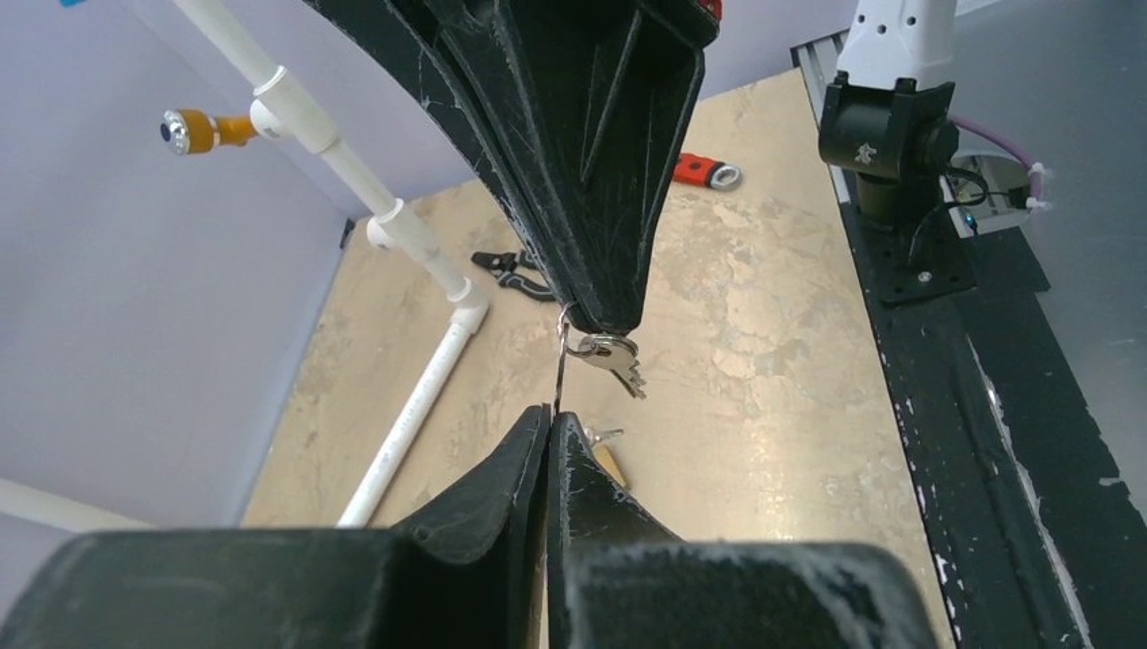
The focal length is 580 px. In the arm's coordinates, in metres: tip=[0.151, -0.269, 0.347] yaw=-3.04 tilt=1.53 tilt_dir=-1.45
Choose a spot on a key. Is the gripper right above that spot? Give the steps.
Key: pixel (610, 345)
Where the gripper would land: (793, 648)
Offset right in the picture: about 0.018 m, ignoring height (the point only appears left of the landing spot because of the viewpoint)
Offset up in the picture: about 0.018 m
Picture right, in the arm's axes = (cos(yaw), sin(yaw)) = (cos(-3.04), sin(-3.04)) = (-0.995, -0.101)
Picture up, in the arm's axes = (-sin(yaw), cos(yaw)) = (0.101, -0.995)
Move = offset right * picture right + offset up * picture up = 0.018 * (-0.995, -0.101) + 0.018 * (0.101, -0.995) = (-0.016, -0.020) m
Target = tip + move = (0.151, -0.269) + (-0.016, -0.020) = (0.135, -0.289) m
Distance to move = sqrt((-0.016)^2 + (-0.020)^2) = 0.026 m
Lined up (within 0.02 m)? 0.026 >= 0.02, so no
